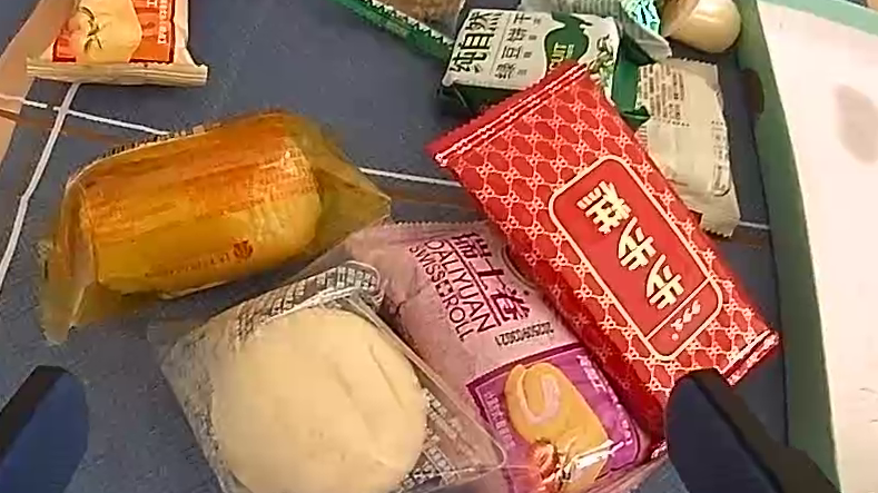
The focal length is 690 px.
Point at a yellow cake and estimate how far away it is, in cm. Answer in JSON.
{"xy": [199, 210], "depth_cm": 18.5}
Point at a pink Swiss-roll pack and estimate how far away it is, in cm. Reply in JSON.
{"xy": [511, 372], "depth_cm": 17.2}
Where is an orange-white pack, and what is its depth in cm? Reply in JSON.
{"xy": [121, 5], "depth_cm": 24.4}
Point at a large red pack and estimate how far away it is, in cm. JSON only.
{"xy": [600, 244], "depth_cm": 18.8}
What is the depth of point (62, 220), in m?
0.183
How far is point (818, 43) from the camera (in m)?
0.286
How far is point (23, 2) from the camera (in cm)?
28.5
